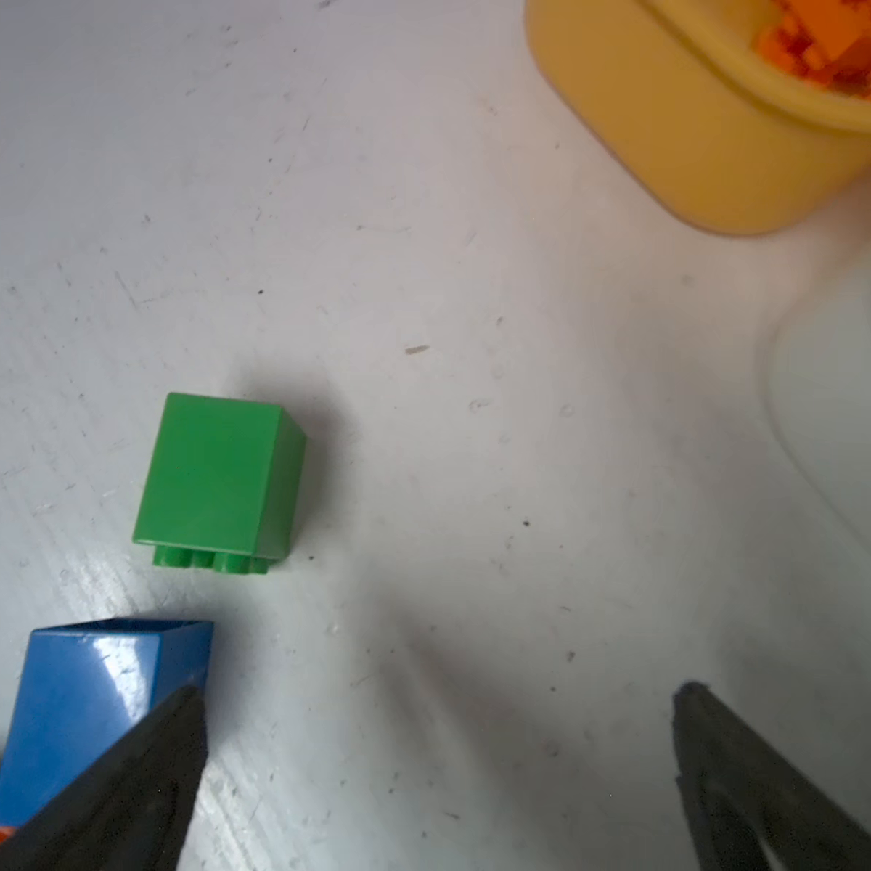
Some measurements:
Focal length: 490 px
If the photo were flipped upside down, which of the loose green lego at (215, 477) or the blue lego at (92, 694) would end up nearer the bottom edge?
the loose green lego
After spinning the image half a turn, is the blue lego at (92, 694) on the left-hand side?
no
